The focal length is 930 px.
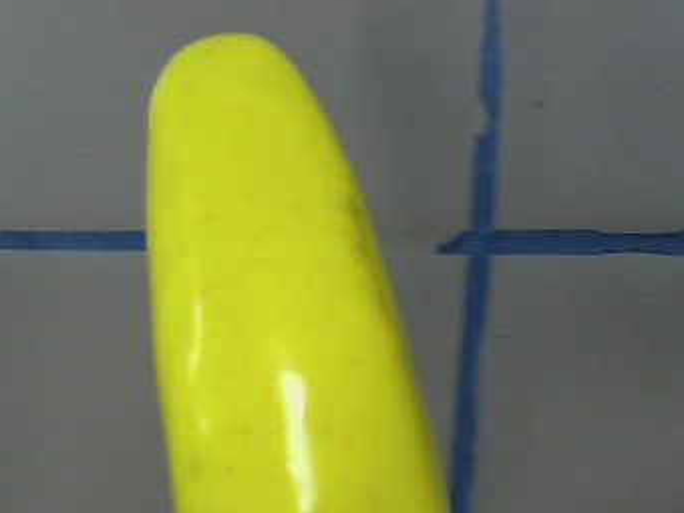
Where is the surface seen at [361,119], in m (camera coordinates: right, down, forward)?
(0.008, -0.060, 0.419)

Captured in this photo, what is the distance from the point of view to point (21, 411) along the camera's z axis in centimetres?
45.3

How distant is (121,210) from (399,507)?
0.350 m

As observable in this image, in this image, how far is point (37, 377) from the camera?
0.454 metres

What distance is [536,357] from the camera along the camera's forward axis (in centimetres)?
36.6

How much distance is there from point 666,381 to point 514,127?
0.119 m

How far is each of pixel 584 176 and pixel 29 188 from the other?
0.280 meters

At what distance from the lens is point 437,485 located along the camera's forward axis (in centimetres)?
14.0

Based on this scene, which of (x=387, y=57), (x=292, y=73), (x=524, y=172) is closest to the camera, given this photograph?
(x=292, y=73)

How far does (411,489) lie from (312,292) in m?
0.033

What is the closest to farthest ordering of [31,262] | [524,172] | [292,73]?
[292,73], [524,172], [31,262]

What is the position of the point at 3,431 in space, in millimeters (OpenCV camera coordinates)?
(-171, 88, 455)

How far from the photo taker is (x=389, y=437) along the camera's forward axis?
136 millimetres

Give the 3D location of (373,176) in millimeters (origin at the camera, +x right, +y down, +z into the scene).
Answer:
(13, -35, 410)

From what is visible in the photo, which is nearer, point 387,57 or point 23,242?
point 387,57

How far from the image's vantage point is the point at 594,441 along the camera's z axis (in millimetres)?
351

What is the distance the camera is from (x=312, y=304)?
0.465 feet

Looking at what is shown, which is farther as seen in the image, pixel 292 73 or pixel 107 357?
pixel 107 357

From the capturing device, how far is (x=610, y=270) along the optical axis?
364 millimetres

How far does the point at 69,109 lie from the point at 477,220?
228 mm

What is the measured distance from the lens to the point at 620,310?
359 millimetres

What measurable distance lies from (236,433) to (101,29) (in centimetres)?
39.6

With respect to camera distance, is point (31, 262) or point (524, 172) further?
point (31, 262)
